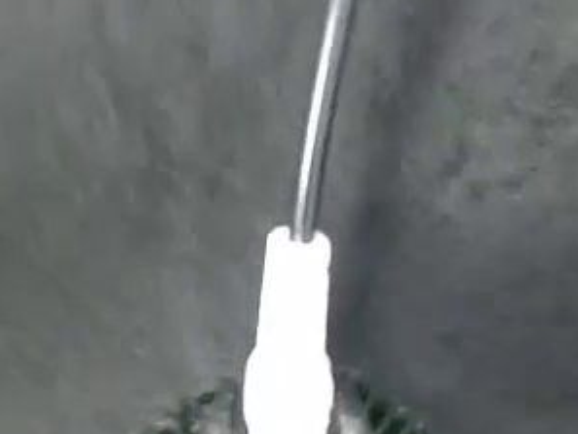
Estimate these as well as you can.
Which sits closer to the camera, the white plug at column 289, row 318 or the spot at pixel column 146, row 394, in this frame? the white plug at column 289, row 318
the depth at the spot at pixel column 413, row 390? ~12.9 cm
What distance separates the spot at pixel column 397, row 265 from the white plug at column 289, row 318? ~2.0 cm
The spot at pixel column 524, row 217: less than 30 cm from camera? yes
